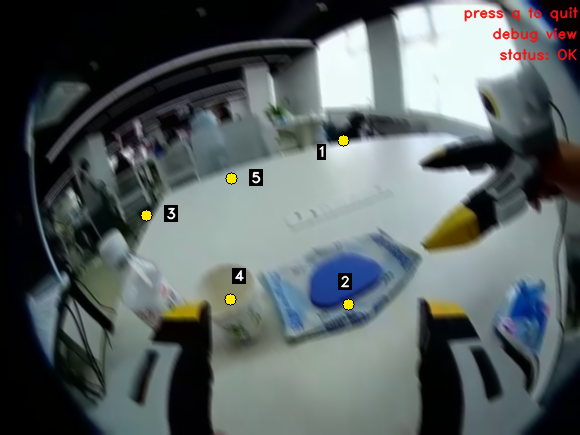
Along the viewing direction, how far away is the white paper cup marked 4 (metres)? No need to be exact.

0.2 metres.

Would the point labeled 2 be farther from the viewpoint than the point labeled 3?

Nope.

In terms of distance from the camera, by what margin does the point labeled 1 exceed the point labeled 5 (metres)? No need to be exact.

1.7 metres.

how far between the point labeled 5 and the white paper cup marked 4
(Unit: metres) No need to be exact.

0.6 metres.

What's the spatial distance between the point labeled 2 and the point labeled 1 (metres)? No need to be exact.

2.6 metres.

